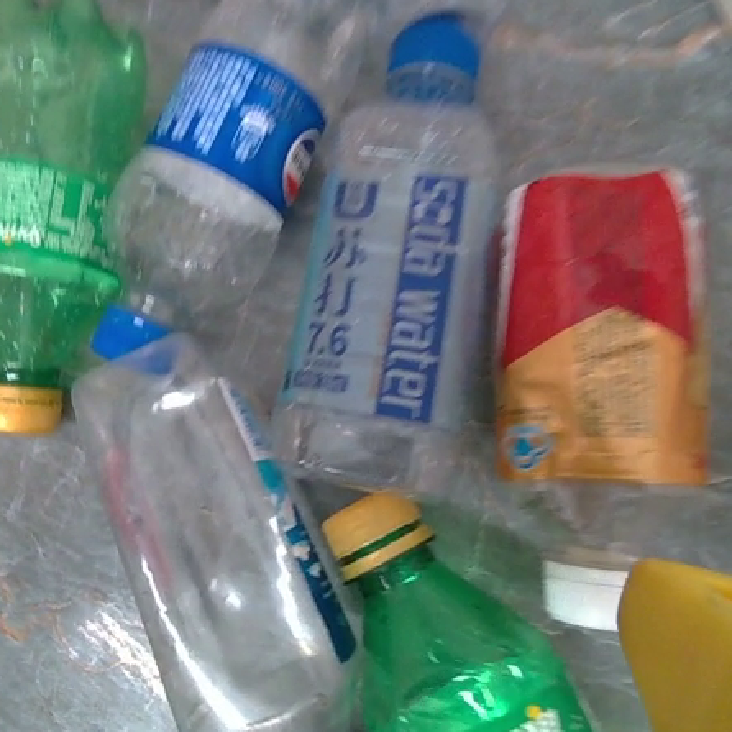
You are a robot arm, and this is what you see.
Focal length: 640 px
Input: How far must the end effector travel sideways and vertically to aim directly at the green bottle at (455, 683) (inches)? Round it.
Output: 2 inches to the right and 3 inches down.
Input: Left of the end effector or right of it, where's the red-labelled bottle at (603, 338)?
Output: Right.
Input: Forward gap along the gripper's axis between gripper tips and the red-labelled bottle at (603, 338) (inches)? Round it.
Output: 4 inches.
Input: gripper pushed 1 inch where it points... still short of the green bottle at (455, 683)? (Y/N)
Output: Y.
